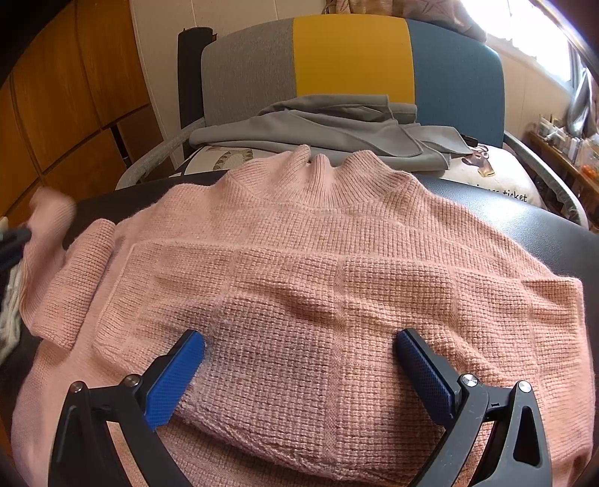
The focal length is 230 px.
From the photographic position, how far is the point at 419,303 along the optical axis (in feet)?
0.357

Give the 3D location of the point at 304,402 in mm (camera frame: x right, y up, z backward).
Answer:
(3, -62, -87)

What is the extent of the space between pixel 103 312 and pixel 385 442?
0.191 m

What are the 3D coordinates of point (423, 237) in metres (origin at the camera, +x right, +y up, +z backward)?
(0.085, 0.016, -0.139)

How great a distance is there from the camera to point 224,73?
1.925ft

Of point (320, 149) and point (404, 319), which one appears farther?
point (320, 149)

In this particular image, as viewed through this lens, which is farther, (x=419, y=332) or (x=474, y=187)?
(x=474, y=187)

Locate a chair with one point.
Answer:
(352, 56)

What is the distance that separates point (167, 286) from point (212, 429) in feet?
0.315

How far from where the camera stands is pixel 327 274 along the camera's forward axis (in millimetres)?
127

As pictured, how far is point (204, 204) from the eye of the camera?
194 millimetres

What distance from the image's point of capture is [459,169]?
1.311 feet

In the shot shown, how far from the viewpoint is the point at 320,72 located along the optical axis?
1.709 feet

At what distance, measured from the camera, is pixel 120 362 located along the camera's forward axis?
0.096 meters

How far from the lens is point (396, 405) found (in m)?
0.081

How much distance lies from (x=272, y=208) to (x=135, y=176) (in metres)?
0.532

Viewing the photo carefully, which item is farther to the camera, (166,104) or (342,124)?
(166,104)

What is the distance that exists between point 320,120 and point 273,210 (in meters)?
0.480
